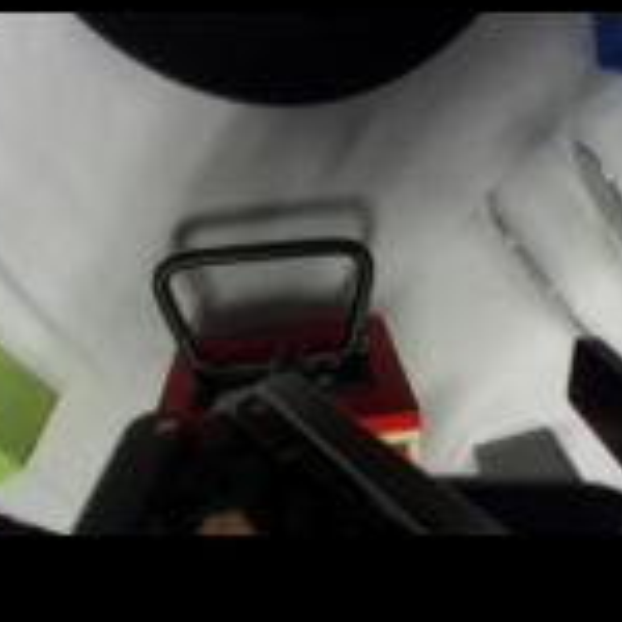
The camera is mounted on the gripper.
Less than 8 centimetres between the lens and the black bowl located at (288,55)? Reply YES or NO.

NO

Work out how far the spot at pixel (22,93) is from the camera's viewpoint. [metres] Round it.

0.22 metres

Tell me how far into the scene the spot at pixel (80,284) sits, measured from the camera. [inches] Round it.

11 inches

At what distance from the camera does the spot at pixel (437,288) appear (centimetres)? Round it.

29 centimetres

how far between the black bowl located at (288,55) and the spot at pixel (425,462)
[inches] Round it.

11 inches

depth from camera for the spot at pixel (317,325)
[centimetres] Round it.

29 centimetres

